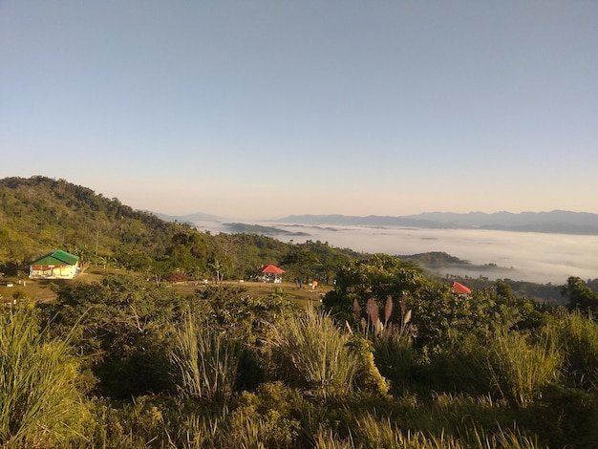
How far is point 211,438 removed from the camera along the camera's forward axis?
8.91 feet

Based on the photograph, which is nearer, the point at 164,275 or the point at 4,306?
the point at 4,306

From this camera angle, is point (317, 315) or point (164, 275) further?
point (164, 275)

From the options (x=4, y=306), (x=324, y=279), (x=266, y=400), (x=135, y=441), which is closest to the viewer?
(x=135, y=441)

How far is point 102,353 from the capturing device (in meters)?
6.17

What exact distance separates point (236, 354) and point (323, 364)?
1434 mm

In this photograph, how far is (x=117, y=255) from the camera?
44.7 m

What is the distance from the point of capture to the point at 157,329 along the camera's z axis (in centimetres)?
605

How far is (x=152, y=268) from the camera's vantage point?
3584 cm

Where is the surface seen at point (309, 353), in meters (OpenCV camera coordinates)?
(0.12, 1.42, 3.97)

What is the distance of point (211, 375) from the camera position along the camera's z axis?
4.13 metres

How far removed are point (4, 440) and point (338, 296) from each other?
9.56 m

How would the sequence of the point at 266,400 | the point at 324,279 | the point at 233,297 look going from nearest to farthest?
the point at 266,400 → the point at 233,297 → the point at 324,279

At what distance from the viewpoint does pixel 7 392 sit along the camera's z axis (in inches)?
92.4

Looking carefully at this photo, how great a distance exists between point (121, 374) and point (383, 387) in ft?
12.4

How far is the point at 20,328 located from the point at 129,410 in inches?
53.4

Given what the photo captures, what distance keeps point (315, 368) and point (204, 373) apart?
46.7 inches

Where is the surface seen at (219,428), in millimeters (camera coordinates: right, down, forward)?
(-636, 1626, 2893)

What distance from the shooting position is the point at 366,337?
16.0 ft

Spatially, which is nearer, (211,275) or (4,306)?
(4,306)

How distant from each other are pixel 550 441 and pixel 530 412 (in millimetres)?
350

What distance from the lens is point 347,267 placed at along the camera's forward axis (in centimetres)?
1145

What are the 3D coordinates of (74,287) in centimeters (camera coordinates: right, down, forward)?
(-507, 141, 817)
